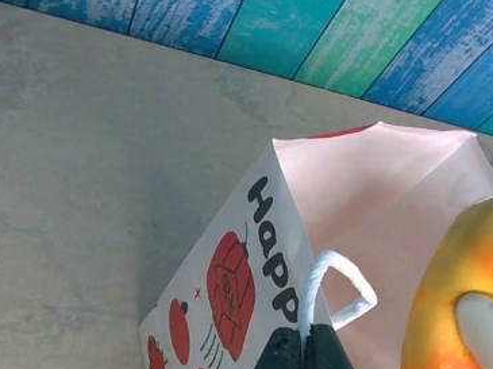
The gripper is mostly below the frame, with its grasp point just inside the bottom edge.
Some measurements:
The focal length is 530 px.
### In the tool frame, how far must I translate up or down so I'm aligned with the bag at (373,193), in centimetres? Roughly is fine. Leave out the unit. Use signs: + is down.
6

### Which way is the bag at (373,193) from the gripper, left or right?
right

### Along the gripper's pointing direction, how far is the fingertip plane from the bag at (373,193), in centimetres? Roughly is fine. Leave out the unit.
16

